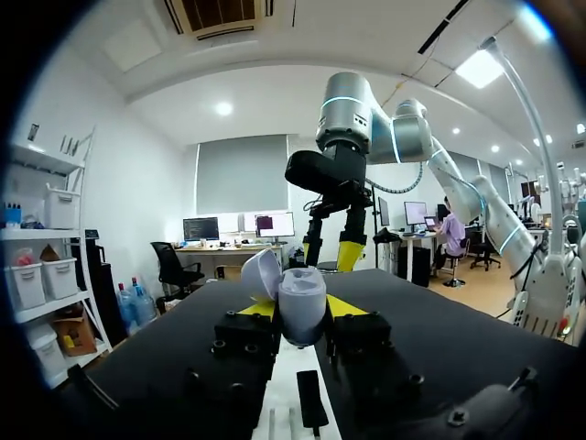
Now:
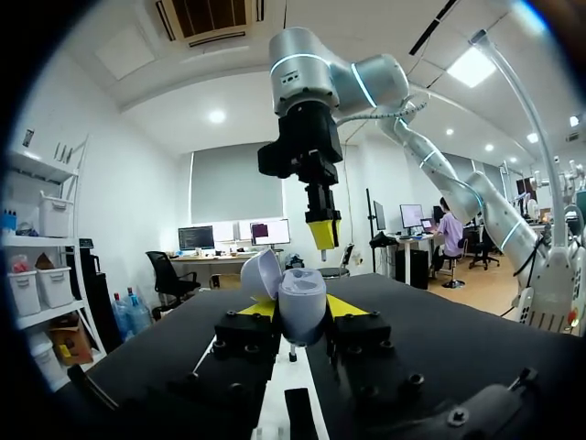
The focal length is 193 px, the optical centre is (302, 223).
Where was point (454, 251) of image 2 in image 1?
[456, 251]
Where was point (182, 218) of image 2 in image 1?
[187, 209]
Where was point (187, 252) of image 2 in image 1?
[191, 243]
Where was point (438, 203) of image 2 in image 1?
[442, 202]
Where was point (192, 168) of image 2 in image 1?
[198, 159]
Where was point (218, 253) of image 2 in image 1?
[222, 244]
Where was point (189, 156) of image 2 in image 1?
[195, 147]
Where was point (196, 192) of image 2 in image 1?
[201, 183]
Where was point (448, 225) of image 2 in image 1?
[450, 225]
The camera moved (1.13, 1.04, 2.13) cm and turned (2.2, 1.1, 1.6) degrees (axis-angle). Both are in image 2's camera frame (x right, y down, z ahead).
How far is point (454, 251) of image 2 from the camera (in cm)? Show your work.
In image 1: (456, 251)
Lens distortion: too large to triangulate
Depth by eye: about 185.7 cm
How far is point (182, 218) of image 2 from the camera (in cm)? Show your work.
In image 1: (187, 209)
Lens distortion: too large to triangulate
Depth by eye: about 273.1 cm
